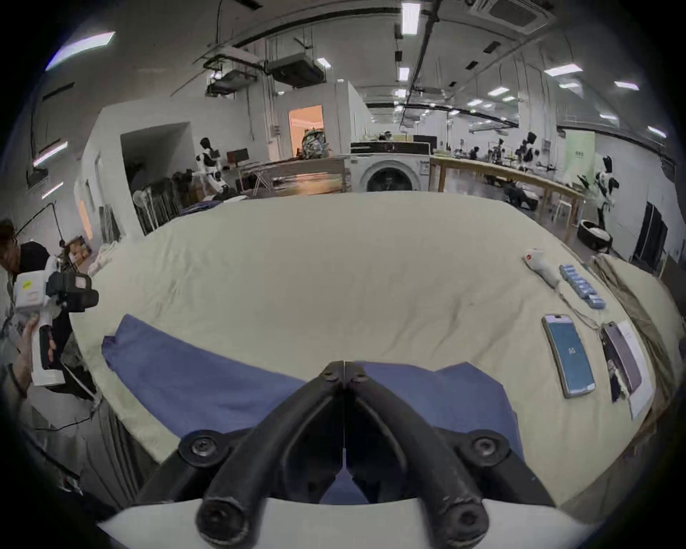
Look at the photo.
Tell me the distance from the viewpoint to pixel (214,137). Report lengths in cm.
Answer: 395.6 centimeters from the camera.
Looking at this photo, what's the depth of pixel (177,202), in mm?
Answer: Looks like 3694 millimeters.
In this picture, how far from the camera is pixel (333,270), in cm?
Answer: Somewhere near 40.4 centimeters.
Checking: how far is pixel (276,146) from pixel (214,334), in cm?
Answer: I'd say 686.2 centimeters.
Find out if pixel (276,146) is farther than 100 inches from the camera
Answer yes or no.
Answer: Yes
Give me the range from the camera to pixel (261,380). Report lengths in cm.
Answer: I'd say 21.7 centimeters.
